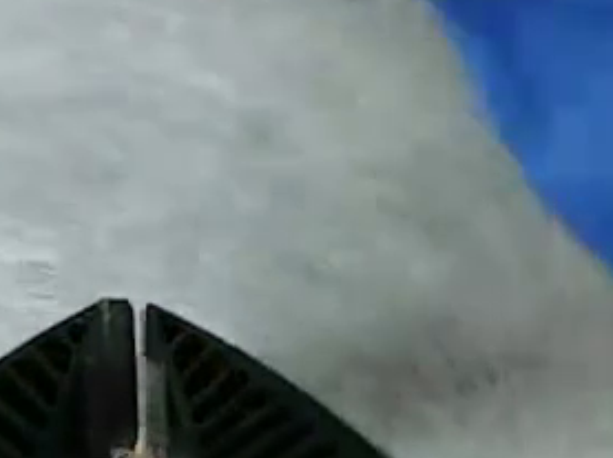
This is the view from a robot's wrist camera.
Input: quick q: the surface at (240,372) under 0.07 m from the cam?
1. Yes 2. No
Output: 2. No
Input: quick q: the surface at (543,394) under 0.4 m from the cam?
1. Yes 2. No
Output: 1. Yes
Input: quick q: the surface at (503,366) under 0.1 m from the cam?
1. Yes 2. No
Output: 2. No
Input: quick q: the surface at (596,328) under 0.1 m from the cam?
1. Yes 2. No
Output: 2. No
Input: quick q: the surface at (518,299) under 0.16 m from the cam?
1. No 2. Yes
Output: 1. No
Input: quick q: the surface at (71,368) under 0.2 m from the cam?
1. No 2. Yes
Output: 2. Yes
